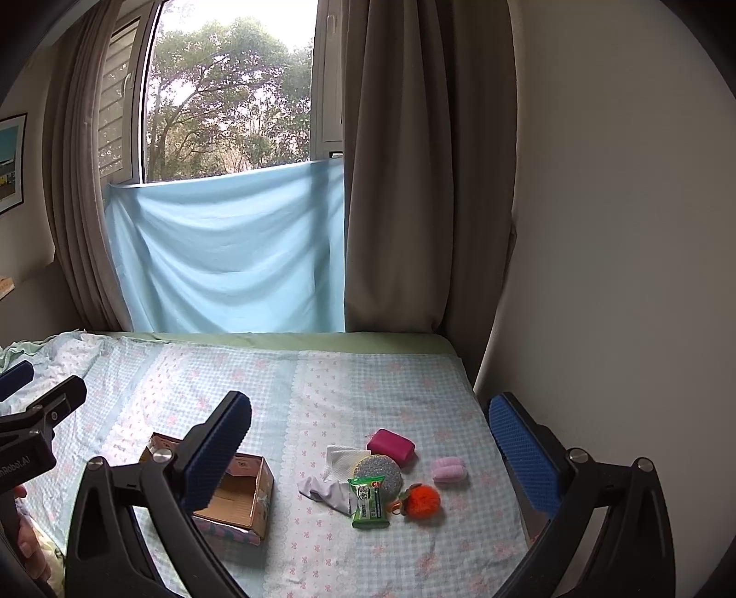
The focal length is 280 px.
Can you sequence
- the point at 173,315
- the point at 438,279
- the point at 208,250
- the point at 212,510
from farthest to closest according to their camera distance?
the point at 173,315, the point at 208,250, the point at 438,279, the point at 212,510

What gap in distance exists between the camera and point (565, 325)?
1.921ft

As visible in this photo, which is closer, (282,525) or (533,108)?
(282,525)

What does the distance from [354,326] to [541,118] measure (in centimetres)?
99.0

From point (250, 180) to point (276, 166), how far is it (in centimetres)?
12.0

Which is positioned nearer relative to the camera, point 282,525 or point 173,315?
point 282,525

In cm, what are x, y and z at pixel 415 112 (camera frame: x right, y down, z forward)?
(13.2, -57.9, 64.9)

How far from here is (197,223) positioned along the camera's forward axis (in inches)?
40.10

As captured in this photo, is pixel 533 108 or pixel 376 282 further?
pixel 376 282

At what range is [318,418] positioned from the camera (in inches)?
28.19

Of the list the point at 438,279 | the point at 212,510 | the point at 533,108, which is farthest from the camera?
the point at 438,279

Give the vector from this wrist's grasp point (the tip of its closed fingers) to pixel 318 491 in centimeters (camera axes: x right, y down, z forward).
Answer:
(-10.9, 34.3, 38.7)

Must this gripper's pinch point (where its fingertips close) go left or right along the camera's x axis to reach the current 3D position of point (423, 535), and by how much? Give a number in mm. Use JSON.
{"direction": "right", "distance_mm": 111}

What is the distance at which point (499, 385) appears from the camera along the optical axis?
929 millimetres

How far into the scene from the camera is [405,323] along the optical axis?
1.045 meters

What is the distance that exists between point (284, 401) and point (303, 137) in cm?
95.9

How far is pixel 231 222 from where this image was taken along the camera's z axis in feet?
3.397

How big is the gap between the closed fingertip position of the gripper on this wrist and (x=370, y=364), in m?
0.782

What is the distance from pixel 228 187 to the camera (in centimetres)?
96.7

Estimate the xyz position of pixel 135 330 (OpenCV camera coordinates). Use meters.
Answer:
(-1.284, 0.086, 1.162)

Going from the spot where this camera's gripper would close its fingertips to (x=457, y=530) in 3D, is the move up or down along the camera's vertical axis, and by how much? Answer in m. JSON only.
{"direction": "down", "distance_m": 0.409}

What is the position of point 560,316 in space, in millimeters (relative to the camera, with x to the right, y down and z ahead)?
(494, 4, 608)

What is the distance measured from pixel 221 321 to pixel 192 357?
39.1cm

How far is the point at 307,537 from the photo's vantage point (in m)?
0.436

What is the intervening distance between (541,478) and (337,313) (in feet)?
4.047

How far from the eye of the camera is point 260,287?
3.883 ft

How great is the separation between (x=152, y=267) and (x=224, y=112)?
2.658ft
